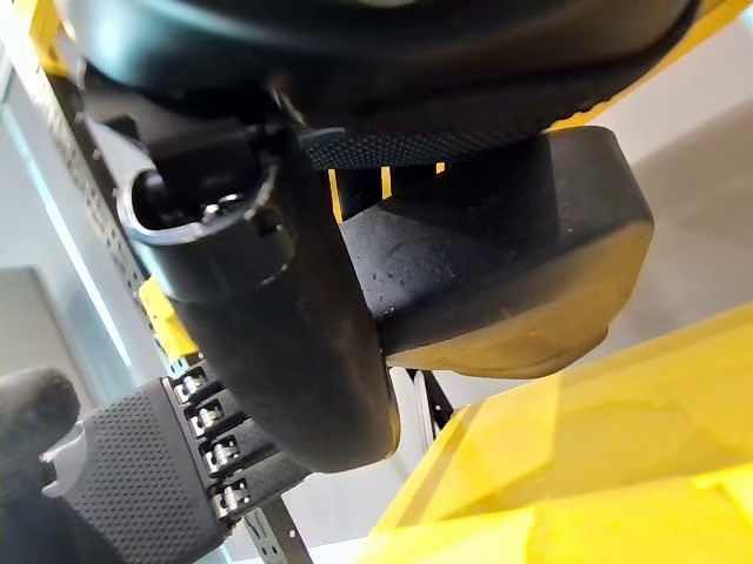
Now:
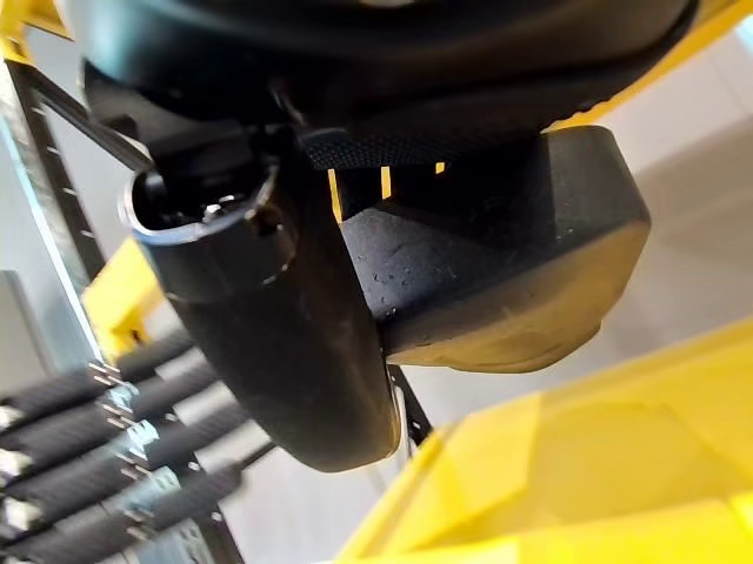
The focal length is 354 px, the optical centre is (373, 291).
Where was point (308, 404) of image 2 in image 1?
on the gripper
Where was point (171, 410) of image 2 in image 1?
hidden
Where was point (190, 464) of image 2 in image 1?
hidden
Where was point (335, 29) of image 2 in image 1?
on the gripper
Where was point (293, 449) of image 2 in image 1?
on the gripper
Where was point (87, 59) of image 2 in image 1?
on the gripper
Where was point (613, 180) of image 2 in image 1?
on the gripper
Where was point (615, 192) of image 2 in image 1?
on the gripper
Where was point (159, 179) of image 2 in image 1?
on the gripper
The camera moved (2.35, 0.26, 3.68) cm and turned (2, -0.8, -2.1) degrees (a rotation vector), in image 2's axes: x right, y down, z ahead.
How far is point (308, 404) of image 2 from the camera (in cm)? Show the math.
Match in image 1: it moves with the camera, so can't triangulate
Estimated depth: about 7.3 cm
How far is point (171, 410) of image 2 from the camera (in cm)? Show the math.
Match in image 1: hidden, so can't triangulate
Estimated depth: about 15.7 cm
